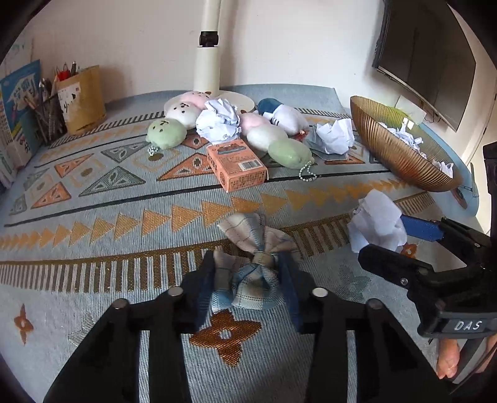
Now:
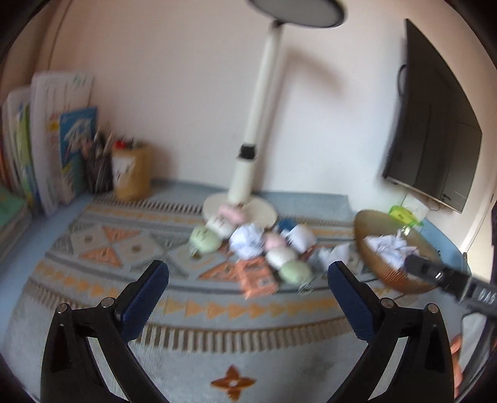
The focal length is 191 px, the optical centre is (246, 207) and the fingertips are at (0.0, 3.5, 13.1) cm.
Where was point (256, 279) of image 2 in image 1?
[236, 162]
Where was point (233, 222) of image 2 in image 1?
[198, 107]
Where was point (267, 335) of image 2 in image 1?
[265, 244]
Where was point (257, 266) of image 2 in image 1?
[236, 147]
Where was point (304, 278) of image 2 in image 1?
[304, 157]
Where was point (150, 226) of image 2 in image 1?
[104, 145]
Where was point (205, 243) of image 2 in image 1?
[165, 136]
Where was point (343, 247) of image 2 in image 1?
[345, 122]
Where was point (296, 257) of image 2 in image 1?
[287, 136]
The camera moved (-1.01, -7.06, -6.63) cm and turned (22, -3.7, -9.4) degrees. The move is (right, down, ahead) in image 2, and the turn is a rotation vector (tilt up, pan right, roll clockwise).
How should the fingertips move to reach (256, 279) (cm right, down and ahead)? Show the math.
Same point in image 1: (236, 162)
Lens distortion: too large to triangulate
Depth: about 24.4 cm
Right of the camera: about 1.3 cm
Down from the camera: about 9.8 cm
From the fingertips = (right, down, depth) - fingertips = (1.3, 9.8, 24.4) - (0.0, 3.5, 13.1) = (1.3, 6.3, 11.3) cm
Between the fingers? no
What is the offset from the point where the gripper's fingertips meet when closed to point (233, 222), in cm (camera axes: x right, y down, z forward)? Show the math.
Same point in image 1: (198, 107)
Lens distortion: too large to triangulate
Depth: about 32.3 cm
Right of the camera: about -2.3 cm
Down from the camera: about 2.7 cm
From the fingertips = (right, down, depth) - fingertips = (-2.3, 2.7, 32.3) - (0.0, 3.5, 13.1) = (-2.3, -0.8, 19.2) cm
Between the fingers? no
